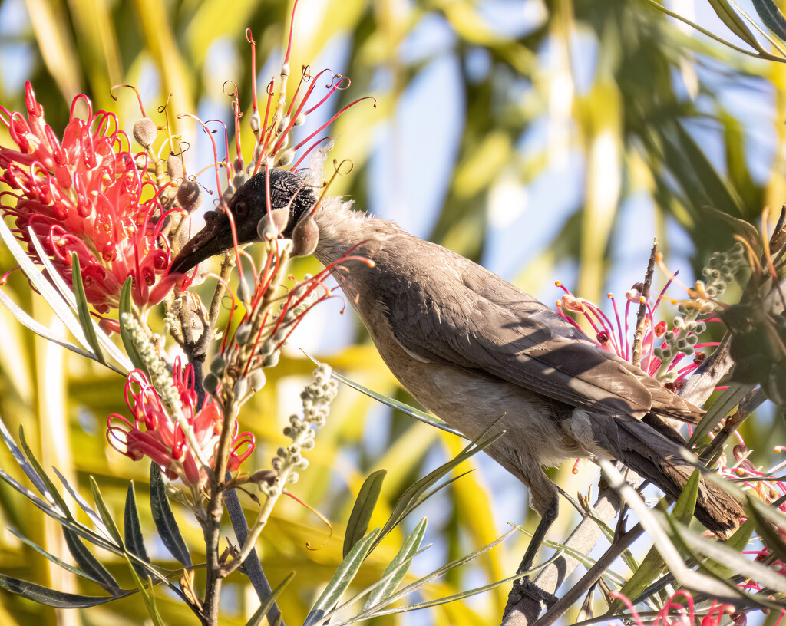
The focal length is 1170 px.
1. Could you estimate how far the noisy friarbird is from the camera in m? Format: JSON
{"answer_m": 0.547}
